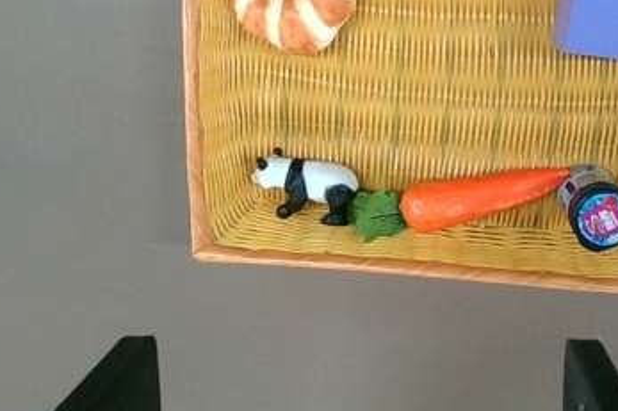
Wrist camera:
How far up or down in the gripper frame must the TCP shift to be aligned with the tray at (212, 95)?
(1) down 5 centimetres (2) up 5 centimetres
=> 2
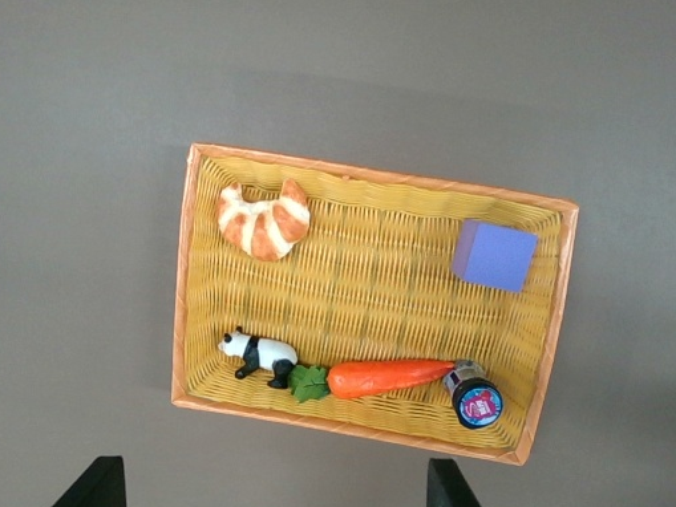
How far up or down in the gripper frame must the TCP shift to be aligned with the orange-yellow tray at (181, 303)?
=> Up 2 centimetres.
